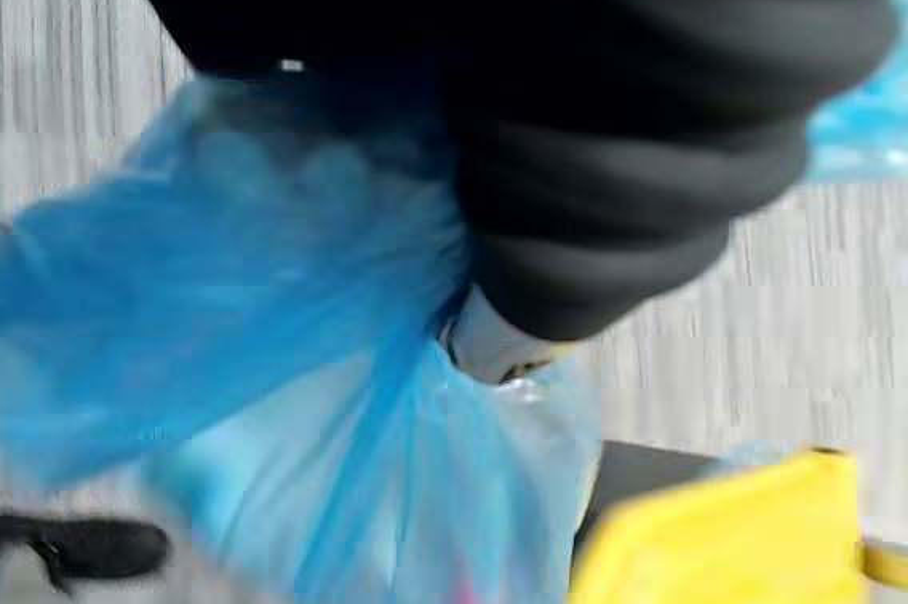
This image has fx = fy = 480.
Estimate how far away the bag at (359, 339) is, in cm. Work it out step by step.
Physical size ≈ 14.0 cm
Opposite edges: (66, 198), (597, 455)
Size in pixels = sqrt((597 - 66)^2 + (455 - 198)^2) = 590 px
Distance from the camera = focal length * physical size / size in pixels = 480 * 14.0 / 590 = 11.4 cm
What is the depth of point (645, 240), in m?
0.06
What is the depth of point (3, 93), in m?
0.49
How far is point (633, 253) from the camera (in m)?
0.06
